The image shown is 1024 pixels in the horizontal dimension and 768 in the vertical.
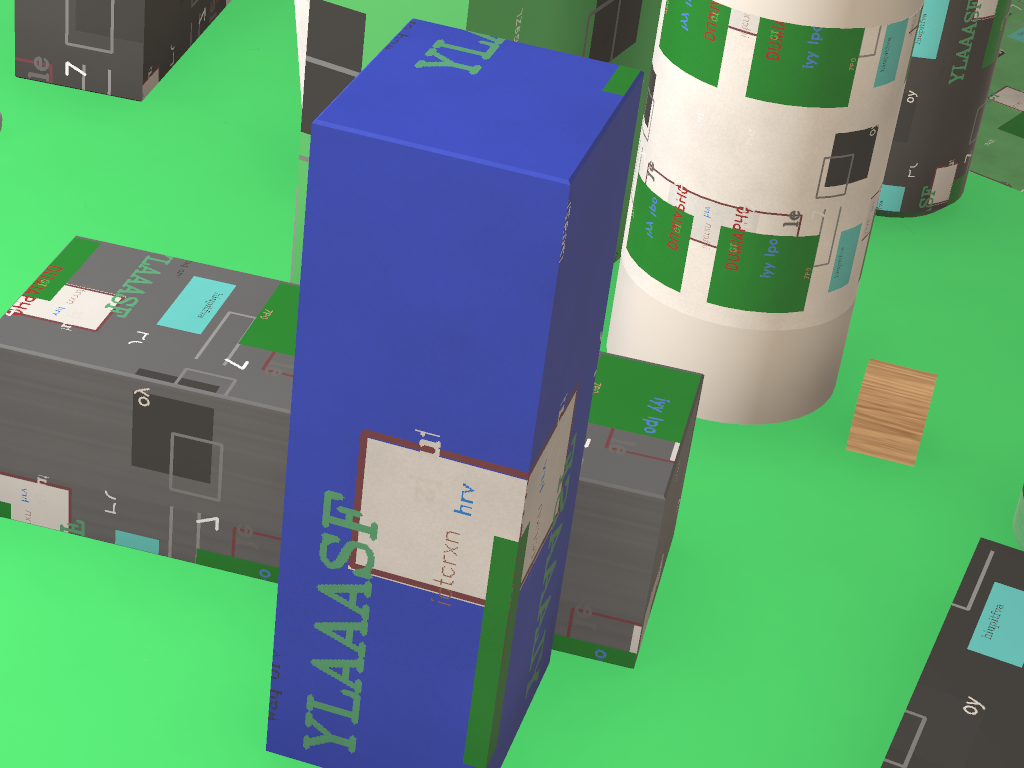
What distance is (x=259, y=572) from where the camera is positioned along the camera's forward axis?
0.672 m

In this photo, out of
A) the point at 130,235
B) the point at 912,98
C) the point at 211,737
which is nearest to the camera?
the point at 211,737

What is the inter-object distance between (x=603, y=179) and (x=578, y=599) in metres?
0.163

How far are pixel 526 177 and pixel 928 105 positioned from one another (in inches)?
17.76

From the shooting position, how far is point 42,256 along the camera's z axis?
82.8 centimetres

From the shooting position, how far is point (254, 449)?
648 millimetres

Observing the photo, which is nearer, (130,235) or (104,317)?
(104,317)

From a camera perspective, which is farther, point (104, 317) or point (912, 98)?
point (912, 98)

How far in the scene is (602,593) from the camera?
0.645 meters

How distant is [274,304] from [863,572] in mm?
213

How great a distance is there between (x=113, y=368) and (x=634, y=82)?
19.5cm

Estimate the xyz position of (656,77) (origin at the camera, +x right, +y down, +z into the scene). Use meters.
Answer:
(0.050, -0.106, 0.749)

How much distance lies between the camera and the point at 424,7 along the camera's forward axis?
0.669 metres

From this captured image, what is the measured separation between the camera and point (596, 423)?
2.140 feet

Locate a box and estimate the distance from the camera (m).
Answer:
(442, 393), 0.531 m

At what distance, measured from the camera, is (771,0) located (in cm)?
69.9

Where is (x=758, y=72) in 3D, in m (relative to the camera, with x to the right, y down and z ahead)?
(0.081, -0.103, 0.712)

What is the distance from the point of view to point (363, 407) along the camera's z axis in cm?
54.0
